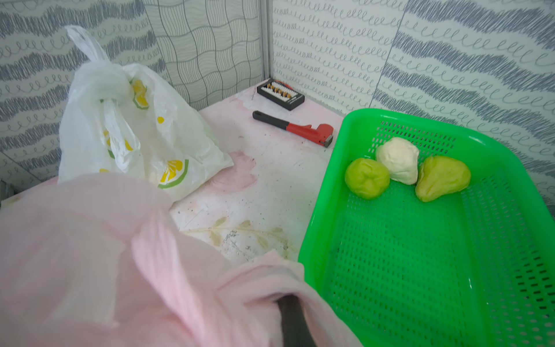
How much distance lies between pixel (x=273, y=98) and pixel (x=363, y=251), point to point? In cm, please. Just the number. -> 44.3
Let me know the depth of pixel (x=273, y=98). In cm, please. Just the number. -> 57.9
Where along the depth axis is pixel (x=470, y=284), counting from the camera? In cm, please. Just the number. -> 26.9
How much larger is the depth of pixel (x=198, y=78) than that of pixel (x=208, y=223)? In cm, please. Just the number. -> 23.2
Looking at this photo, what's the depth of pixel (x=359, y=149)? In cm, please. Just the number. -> 41.9
